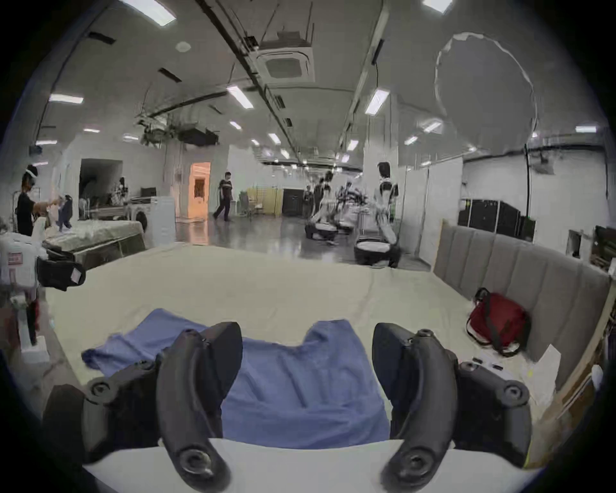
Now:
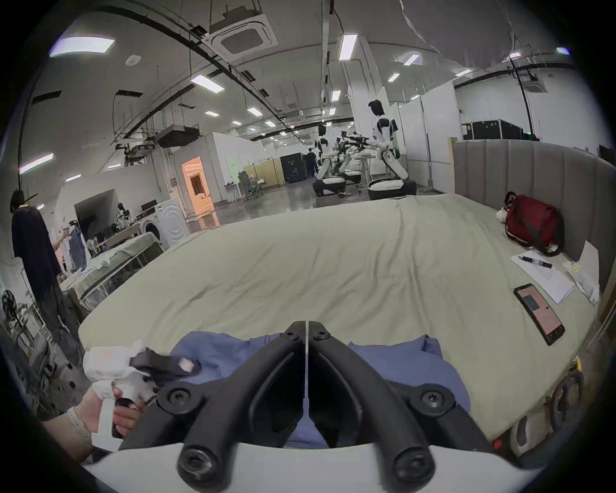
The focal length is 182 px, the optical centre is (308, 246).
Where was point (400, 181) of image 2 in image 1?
[387, 245]
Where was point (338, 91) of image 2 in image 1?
[356, 142]
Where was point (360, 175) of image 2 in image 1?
[352, 227]
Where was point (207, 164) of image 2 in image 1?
[215, 172]
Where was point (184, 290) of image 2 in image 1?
[152, 303]
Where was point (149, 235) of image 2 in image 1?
[137, 224]
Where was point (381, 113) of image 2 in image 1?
[387, 175]
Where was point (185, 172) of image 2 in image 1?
[193, 172]
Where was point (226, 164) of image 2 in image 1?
[232, 179]
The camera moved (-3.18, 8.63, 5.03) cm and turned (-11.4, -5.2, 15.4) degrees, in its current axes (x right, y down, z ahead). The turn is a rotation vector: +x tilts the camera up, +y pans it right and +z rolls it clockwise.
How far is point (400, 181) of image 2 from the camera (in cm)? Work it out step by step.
Same point in image 1: (387, 245)
Lens distortion: too large to triangulate
Depth by eye ≈ 222.2 cm
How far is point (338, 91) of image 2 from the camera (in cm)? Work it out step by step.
Same point in image 1: (356, 142)
Lens distortion: too large to triangulate
Depth by eye ≈ 501.6 cm
